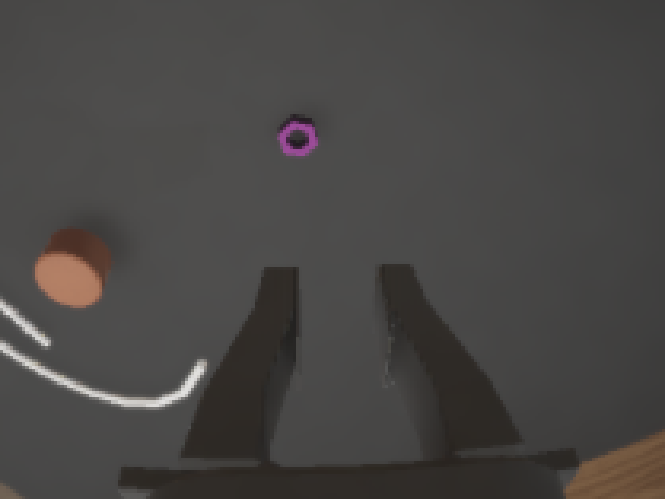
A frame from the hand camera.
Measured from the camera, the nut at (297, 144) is 251 mm away.
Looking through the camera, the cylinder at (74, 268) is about 266 mm away.
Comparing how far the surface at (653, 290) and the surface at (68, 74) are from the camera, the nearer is the surface at (68, 74).
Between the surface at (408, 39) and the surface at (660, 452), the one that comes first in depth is the surface at (408, 39).
